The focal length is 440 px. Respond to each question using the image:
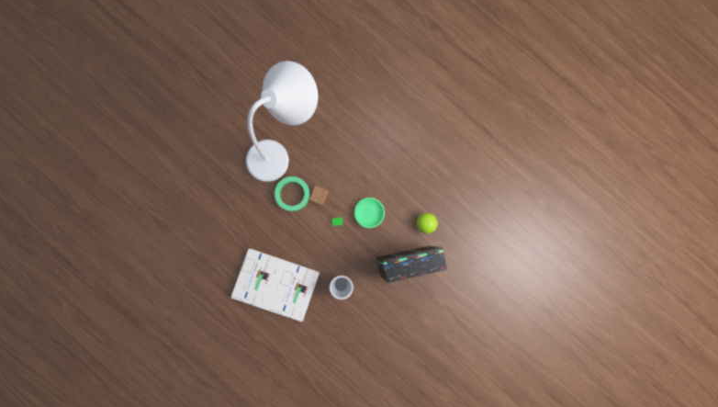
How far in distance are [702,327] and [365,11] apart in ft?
4.811

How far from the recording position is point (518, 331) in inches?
53.00

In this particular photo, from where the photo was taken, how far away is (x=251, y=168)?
1.323m

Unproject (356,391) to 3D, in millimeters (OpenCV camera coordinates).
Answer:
(-7, 562, 1305)

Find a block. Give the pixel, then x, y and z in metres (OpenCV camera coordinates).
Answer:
(319, 195), at (-0.122, -0.026, 1.324)

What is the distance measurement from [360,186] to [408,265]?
317 mm

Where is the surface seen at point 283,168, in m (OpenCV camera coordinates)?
(-0.231, -0.107, 1.329)

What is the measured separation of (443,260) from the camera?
1.167m

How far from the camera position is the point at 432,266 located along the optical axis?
1164mm

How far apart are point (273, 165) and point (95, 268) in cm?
60.3

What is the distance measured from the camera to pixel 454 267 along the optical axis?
4.433 feet

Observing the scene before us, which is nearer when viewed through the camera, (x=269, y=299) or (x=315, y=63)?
(x=269, y=299)

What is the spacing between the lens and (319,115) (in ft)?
4.484

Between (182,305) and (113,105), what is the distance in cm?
64.5

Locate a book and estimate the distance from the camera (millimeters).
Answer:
(274, 285), 1297 millimeters

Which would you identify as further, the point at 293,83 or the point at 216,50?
the point at 216,50

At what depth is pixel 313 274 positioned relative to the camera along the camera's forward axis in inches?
51.42

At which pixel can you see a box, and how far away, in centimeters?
(411, 263), 116.2 centimeters

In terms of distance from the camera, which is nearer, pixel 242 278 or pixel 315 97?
pixel 315 97

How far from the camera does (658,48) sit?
1.448m
